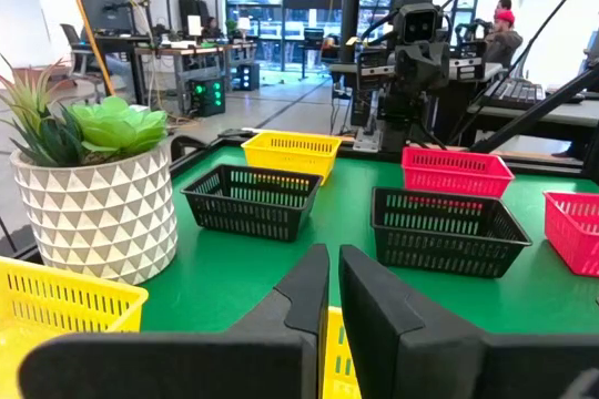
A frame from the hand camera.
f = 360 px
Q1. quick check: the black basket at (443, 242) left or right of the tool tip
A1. Right.

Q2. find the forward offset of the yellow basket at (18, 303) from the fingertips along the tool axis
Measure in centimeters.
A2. 14.6 cm.

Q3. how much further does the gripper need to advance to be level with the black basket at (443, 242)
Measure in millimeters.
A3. 231 mm.

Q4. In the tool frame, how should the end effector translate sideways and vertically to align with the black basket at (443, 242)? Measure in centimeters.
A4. Right by 13.2 cm and down by 10.6 cm.

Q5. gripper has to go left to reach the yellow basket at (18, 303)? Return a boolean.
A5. True

